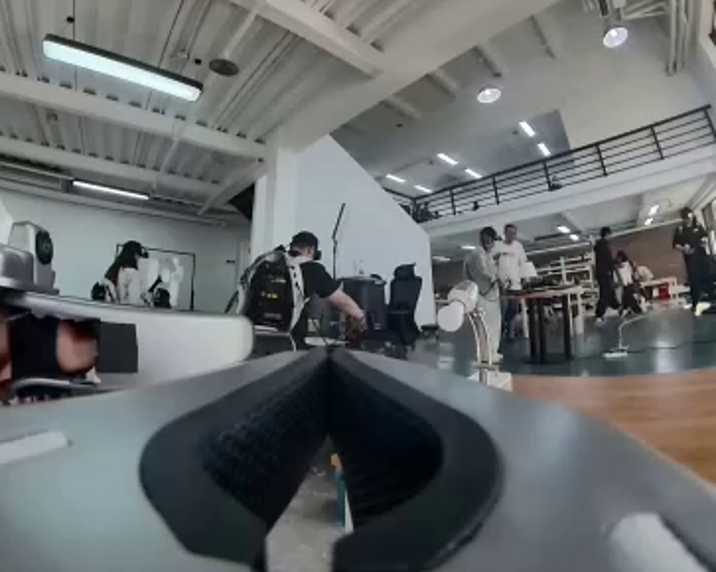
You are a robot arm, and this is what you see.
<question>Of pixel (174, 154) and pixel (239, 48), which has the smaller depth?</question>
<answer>pixel (239, 48)</answer>
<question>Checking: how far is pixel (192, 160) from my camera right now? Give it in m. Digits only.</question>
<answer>3.54</answer>
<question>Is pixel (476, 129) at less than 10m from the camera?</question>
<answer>Yes.</answer>
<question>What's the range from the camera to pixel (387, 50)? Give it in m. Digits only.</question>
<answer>1.71</answer>
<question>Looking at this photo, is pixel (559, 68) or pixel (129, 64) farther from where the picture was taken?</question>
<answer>pixel (559, 68)</answer>
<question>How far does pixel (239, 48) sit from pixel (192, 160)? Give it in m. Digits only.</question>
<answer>2.38</answer>
